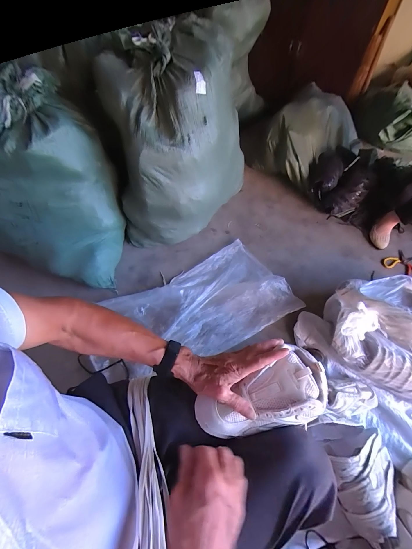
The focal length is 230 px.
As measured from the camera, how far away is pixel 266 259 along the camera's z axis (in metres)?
1.265

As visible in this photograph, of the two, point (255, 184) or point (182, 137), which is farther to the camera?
point (255, 184)

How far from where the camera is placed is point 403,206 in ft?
3.850

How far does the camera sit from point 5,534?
0.137 meters

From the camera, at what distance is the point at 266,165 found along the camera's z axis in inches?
58.66

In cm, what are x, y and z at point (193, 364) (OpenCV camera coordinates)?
(-2.1, 15.3, 39.5)

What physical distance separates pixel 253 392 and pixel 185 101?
32.94 inches

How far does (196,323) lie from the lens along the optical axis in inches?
38.25

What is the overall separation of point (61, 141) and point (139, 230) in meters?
0.434

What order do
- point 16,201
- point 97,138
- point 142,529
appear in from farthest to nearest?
point 97,138 > point 16,201 > point 142,529

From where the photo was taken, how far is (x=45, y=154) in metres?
0.784

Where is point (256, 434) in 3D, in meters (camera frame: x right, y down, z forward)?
(0.085, 0.265, 0.385)

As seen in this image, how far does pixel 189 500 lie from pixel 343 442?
0.748 m

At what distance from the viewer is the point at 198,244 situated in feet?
4.018

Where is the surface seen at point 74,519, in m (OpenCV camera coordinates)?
(-0.116, 0.217, 0.206)

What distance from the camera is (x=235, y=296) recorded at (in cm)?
99.6

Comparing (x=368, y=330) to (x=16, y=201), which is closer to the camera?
(x=368, y=330)

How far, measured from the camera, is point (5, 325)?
243 millimetres

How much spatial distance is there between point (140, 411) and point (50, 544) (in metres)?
0.227

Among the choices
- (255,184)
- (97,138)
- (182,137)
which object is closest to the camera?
(182,137)

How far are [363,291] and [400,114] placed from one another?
140.4 centimetres

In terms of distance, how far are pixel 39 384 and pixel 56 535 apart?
11.8 centimetres

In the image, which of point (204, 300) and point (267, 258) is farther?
point (267, 258)
